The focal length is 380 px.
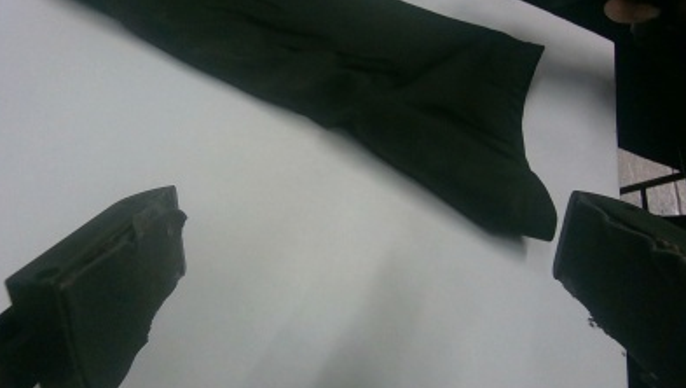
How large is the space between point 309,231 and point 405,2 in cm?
29.1

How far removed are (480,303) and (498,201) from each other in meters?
0.052

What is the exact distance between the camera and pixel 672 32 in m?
0.304

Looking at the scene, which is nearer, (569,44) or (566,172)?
(566,172)

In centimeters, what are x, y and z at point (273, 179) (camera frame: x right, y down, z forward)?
(-3.6, -0.8, 19.2)

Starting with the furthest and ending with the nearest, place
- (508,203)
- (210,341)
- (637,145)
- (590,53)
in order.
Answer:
(637,145), (590,53), (508,203), (210,341)

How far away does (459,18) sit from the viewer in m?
0.376

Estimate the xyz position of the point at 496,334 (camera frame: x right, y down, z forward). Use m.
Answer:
(0.067, 0.061, 0.167)

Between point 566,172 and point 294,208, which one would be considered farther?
point 566,172

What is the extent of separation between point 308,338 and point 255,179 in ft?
0.270

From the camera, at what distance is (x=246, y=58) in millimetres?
238

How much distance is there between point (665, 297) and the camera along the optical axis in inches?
2.55

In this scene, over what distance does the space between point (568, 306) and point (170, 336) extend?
17.9 centimetres

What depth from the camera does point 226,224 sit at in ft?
0.555

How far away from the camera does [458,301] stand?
173 mm

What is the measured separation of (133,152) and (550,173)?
248 millimetres

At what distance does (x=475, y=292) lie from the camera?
17.8cm

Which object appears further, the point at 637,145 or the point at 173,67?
the point at 637,145

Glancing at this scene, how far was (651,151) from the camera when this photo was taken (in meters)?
1.197

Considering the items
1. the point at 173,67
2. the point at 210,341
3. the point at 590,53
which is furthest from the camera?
the point at 590,53

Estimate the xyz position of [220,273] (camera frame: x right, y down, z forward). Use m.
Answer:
(-0.050, 0.033, 0.154)

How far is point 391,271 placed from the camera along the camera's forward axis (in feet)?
0.572

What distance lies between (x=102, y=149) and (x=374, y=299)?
0.146 meters
